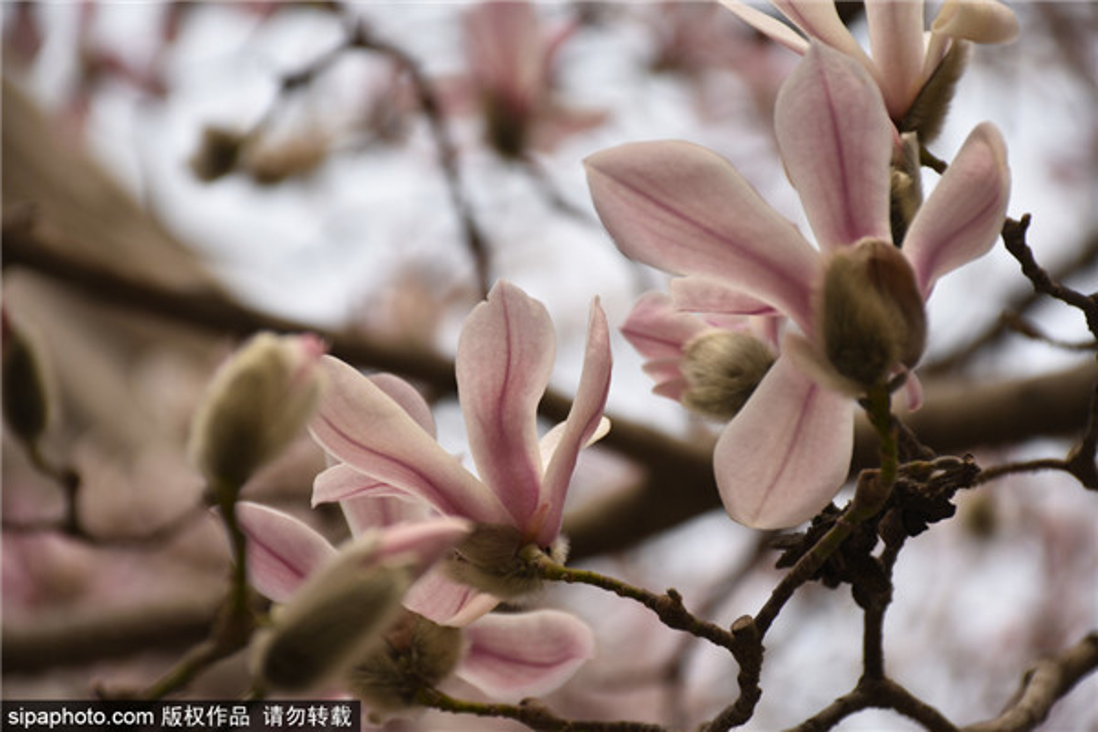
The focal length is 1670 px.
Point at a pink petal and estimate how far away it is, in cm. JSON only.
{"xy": [505, 392], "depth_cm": 35.9}
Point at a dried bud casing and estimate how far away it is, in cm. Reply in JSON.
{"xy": [332, 621], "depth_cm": 29.2}
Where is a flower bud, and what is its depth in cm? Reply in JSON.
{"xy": [255, 407], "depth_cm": 30.3}
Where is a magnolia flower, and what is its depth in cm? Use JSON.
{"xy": [798, 275], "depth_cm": 32.7}
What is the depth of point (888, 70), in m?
0.374
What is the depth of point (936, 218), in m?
0.323
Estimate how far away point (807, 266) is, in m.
0.327
